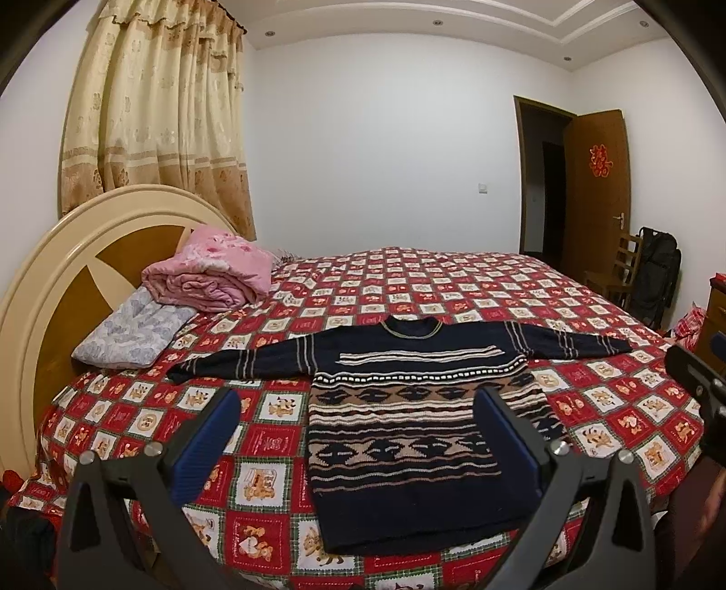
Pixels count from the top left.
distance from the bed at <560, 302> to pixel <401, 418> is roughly 0.814 m
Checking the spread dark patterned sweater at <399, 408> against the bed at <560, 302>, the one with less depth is the spread dark patterned sweater.
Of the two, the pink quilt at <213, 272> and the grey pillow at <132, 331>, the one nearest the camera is the grey pillow.
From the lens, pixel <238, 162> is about 1.553 m away.
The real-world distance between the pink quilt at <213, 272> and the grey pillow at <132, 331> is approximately 0.363 m.
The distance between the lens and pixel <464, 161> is 2.087 m.
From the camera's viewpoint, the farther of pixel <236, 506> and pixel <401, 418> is pixel <401, 418>.
